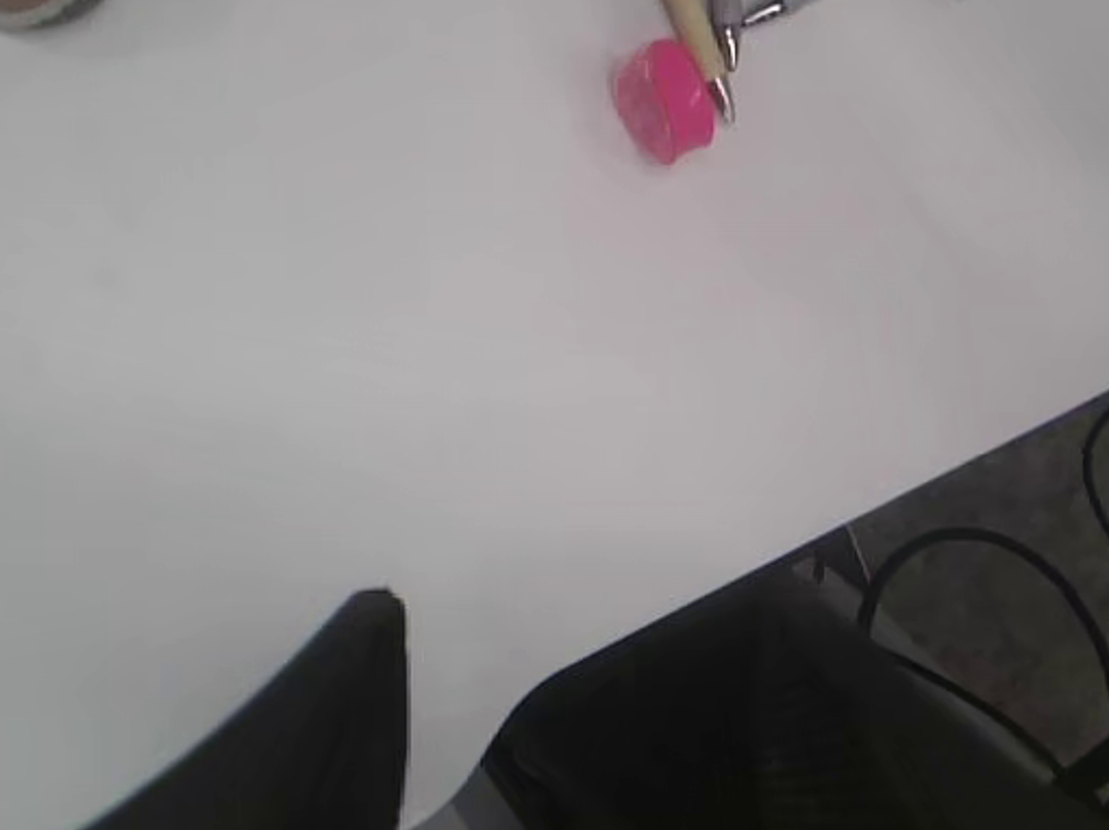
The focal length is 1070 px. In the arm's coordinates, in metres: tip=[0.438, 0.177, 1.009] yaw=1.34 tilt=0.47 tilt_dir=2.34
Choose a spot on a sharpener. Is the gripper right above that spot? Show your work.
Sharpener: pixel (662, 101)
Going straight down, the gripper lands at: (387, 491)
Gap right in the image ≈ 0.085 m
Gap up in the image ≈ 0.129 m
Image right, in the arm's axes = (cos(yaw), sin(yaw)) = (cos(1.34), sin(1.34)) = (0.229, 0.973)
Image up, in the arm's axes = (-sin(yaw), cos(yaw)) = (-0.973, 0.229)
Move = gap right × image right + gap up × image up = 0.085 × (0.229, 0.973) + 0.129 × (-0.973, 0.229) = (-0.106, 0.112) m
Target = tip + move = (0.438, 0.177) + (-0.106, 0.112) = (0.332, 0.289) m
Distance to move = √((-0.106)² + 0.112²) = 0.154 m
Lined up (within 0.02 m)? 0.154 ≥ 0.02, so no
